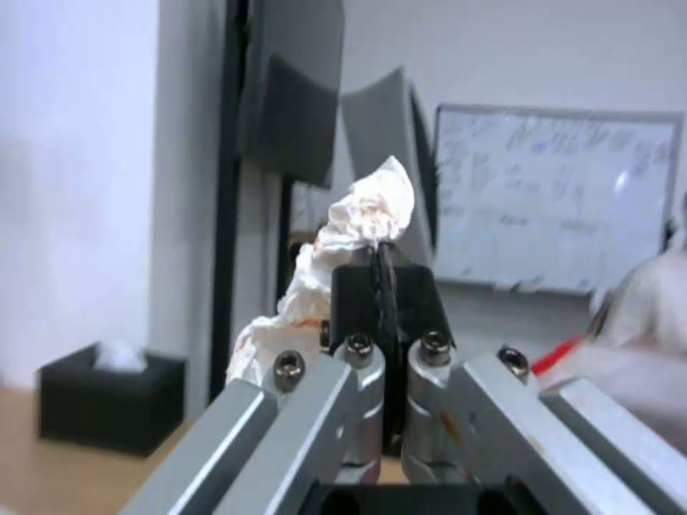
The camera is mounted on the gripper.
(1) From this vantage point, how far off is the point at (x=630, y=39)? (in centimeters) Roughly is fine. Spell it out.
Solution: two hundred forty-five centimetres
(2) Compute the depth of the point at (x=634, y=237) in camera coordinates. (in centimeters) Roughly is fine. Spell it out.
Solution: two hundred fifty-two centimetres
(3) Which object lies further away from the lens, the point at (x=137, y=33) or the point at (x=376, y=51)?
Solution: the point at (x=376, y=51)
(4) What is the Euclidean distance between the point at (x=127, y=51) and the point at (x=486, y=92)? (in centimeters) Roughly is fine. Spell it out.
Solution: two hundred fifty-one centimetres
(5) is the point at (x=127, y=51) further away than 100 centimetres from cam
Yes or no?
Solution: no
